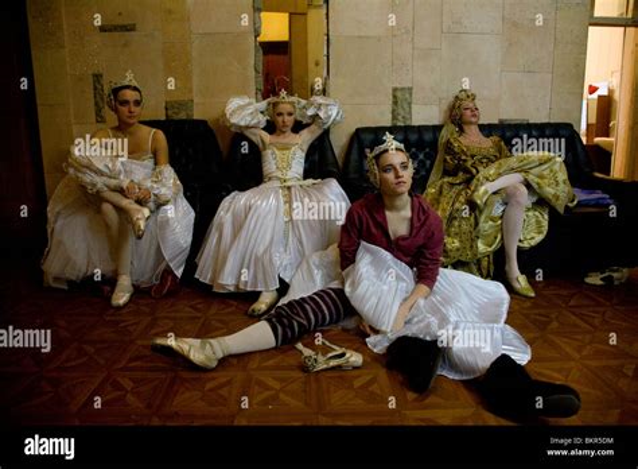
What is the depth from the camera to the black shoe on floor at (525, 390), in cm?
186.2
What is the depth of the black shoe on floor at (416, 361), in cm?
215.2
